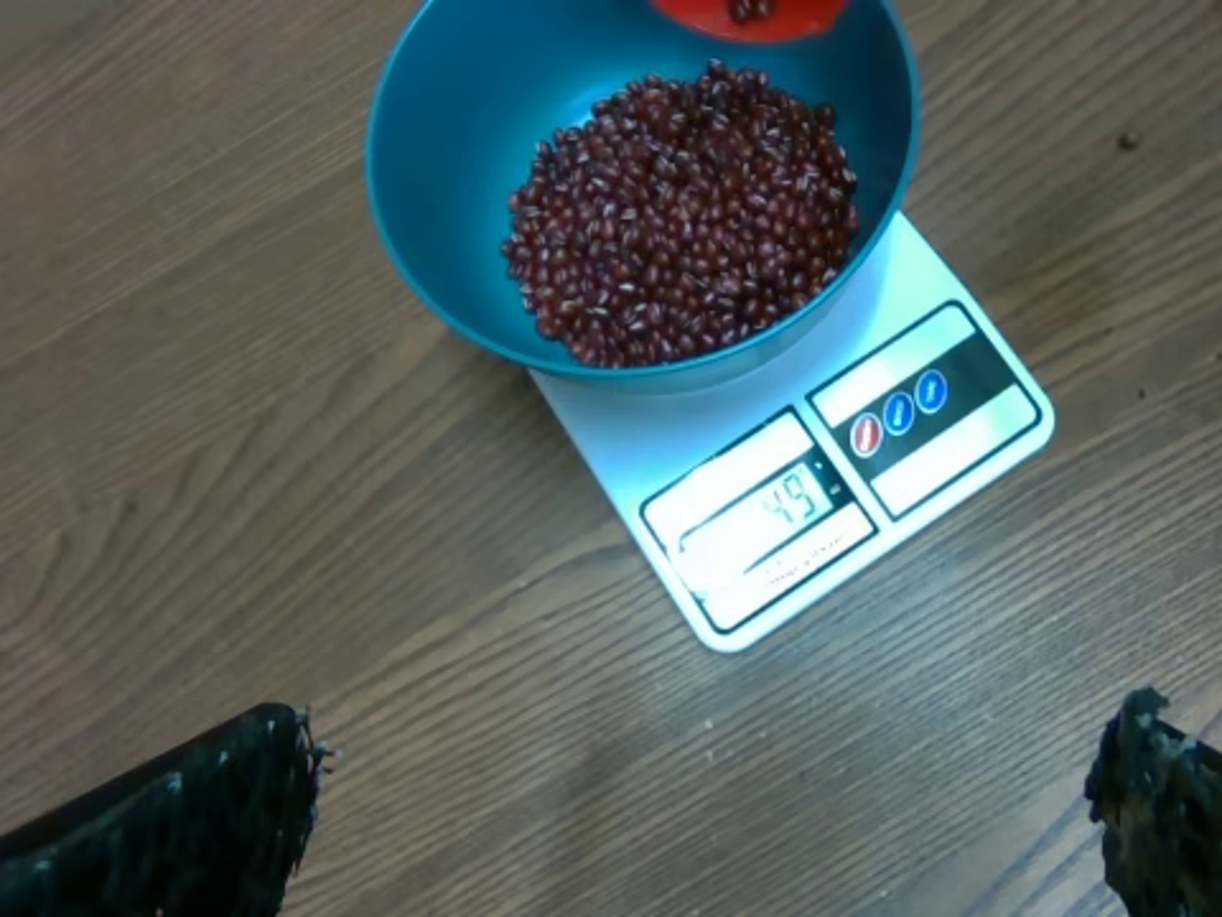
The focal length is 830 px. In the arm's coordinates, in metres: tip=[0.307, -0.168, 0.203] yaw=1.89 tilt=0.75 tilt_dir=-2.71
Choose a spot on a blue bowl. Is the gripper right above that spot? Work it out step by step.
Blue bowl: at (505, 64)
Spot straight below the gripper: (770, 724)
Gap right in the picture ≈ -0.090 m
Gap up in the picture ≈ 0.225 m
Picture right, in the arm's axes = (cos(yaw), sin(yaw)) = (cos(1.89), sin(1.89)) = (-0.314, 0.949)
Picture up, in the arm's axes = (-sin(yaw), cos(yaw)) = (-0.949, -0.314)
Move = gap right · picture right + gap up · picture up = -0.090 · (-0.314, 0.949) + 0.225 · (-0.949, -0.314) = (-0.185, -0.156) m
Target = tip + move = (0.307, -0.168) + (-0.185, -0.156) = (0.122, -0.324) m
Distance to move = √((-0.185)² + (-0.156)²) = 0.242 m
Lined up (within 0.02 m)? 0.242 ≥ 0.02, so no
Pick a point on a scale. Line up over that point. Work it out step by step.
Scale: at (772, 472)
Spot straight below the gripper: (770, 724)
Gap right in the picture ≈ 0.002 m
Gap up in the picture ≈ 0.087 m
Picture right, in the arm's axes = (cos(yaw), sin(yaw)) = (cos(1.89), sin(1.89)) = (-0.314, 0.949)
Picture up, in the arm's axes = (-sin(yaw), cos(yaw)) = (-0.949, -0.314)
Move = gap right · picture right + gap up · picture up = 0.002 · (-0.314, 0.949) + 0.087 · (-0.949, -0.314) = (-0.083, -0.025) m
Target = tip + move = (0.307, -0.168) + (-0.083, -0.025) = (0.224, -0.193) m
Distance to move = √((-0.083)² + (-0.025)²) = 0.087 m
Lined up to begin with (within 0.02 m)? 0.087 ≥ 0.02, so no
